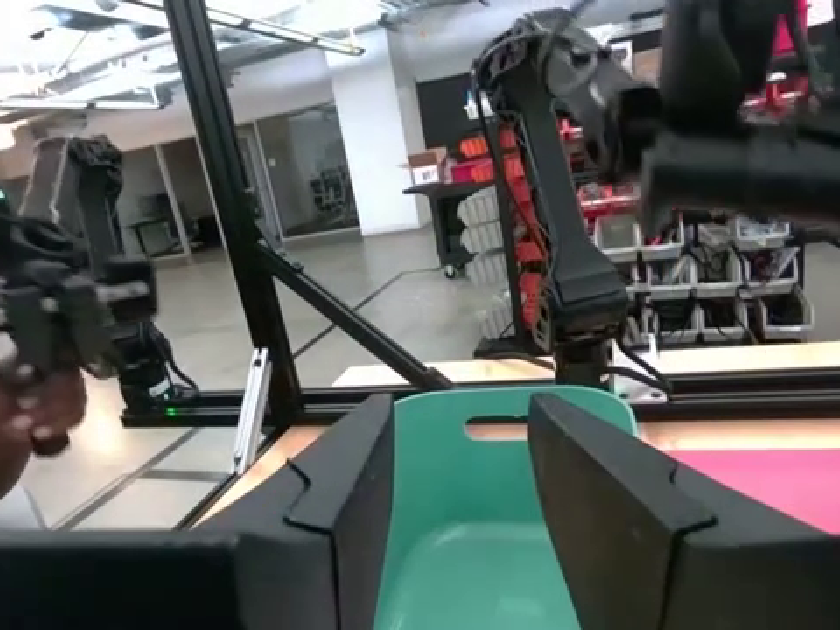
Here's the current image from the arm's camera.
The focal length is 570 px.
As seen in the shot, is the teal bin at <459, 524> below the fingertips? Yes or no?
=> yes
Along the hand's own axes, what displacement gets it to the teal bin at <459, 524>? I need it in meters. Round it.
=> right 0.03 meters / down 0.27 meters / forward 0.28 meters
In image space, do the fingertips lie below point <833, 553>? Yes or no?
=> no
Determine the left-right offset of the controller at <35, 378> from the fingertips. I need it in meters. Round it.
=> left 0.27 meters
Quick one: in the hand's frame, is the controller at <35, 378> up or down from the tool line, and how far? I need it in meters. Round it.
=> down 0.12 meters
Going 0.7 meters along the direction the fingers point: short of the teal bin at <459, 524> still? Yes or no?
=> no
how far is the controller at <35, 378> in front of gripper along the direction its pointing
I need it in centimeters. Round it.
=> around 26 centimeters
